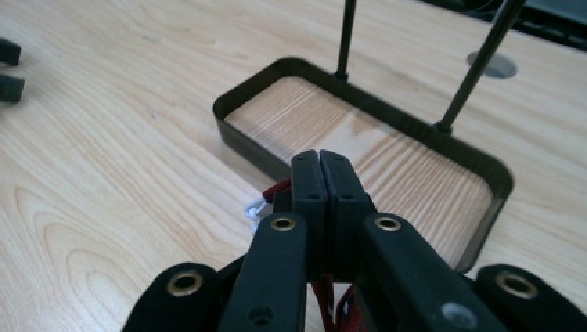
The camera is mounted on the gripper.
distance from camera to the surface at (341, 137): 234 mm
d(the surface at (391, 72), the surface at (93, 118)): 279 mm
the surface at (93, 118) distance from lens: 260 mm
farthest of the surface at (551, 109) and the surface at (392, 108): the surface at (551, 109)
